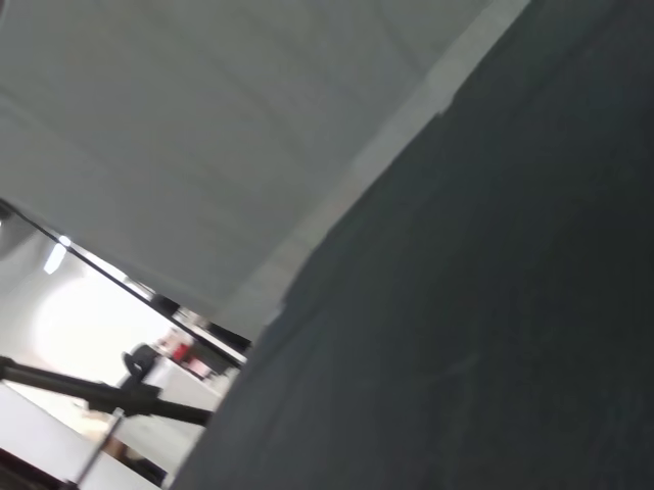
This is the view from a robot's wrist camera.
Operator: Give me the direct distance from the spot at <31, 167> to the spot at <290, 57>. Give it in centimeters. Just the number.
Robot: 77.6
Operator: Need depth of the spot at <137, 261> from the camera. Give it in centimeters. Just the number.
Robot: 194.0
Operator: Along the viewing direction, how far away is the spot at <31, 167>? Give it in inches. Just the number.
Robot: 65.3
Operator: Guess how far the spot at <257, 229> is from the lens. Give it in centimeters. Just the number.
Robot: 181.1
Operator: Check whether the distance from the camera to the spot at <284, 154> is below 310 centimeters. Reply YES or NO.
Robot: YES
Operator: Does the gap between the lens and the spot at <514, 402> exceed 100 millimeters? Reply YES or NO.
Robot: YES
